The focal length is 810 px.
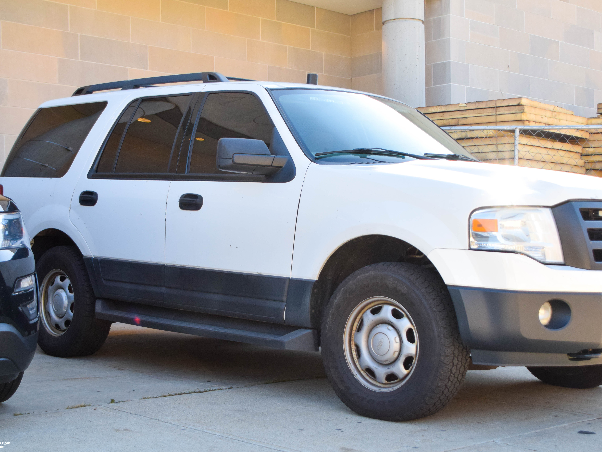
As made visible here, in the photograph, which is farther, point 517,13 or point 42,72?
point 517,13

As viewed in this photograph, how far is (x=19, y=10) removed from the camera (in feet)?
37.9

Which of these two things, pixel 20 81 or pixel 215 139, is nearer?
pixel 215 139

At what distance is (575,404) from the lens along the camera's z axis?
16.6 feet

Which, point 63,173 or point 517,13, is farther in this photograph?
point 517,13

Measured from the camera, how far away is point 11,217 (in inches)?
177

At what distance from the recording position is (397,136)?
5.41m

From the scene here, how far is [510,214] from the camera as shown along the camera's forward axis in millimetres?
4103

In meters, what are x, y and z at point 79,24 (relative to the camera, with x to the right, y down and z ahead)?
(-3.29, -3.00, 12.17)

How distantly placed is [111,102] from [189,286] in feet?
6.41

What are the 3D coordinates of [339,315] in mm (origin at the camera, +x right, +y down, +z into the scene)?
(222, 511, 4616)

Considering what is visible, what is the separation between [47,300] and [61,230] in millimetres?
640

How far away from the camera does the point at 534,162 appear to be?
863 centimetres

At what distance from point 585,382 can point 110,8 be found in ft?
31.7

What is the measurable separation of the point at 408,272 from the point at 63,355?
3.37 m

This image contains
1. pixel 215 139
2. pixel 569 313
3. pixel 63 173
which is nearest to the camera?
pixel 569 313

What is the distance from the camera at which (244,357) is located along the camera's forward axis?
22.5 feet

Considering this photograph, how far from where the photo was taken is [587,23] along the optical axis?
645 inches

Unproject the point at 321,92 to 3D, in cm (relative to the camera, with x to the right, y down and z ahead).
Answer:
(15, -94, 569)

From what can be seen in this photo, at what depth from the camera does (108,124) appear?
6493mm

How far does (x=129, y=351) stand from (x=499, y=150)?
4.45 metres

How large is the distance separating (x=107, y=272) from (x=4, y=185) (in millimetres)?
1678

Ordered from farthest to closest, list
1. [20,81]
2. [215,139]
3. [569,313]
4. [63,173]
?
[20,81] → [63,173] → [215,139] → [569,313]
